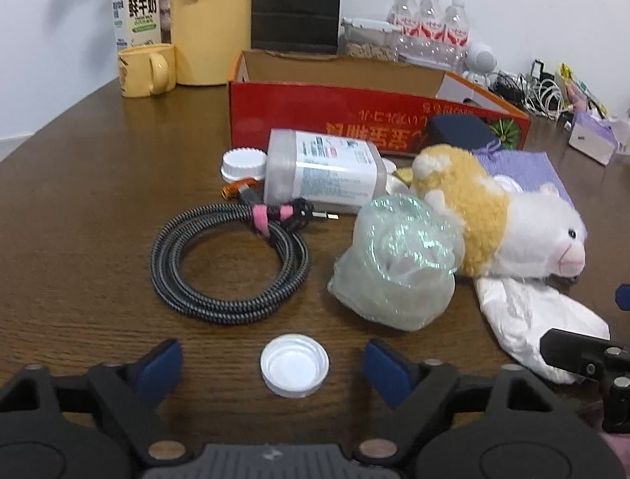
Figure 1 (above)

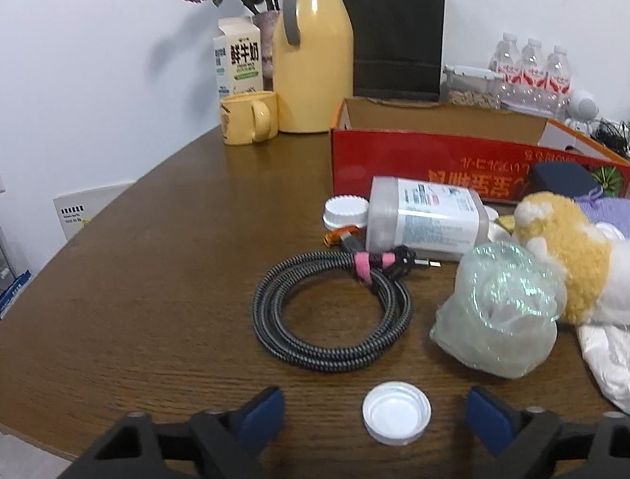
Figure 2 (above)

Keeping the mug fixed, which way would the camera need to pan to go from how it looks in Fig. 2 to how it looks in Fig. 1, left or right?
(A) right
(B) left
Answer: A
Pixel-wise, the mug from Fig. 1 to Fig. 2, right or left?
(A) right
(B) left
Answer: A
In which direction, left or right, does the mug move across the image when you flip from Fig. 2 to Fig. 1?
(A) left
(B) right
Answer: A
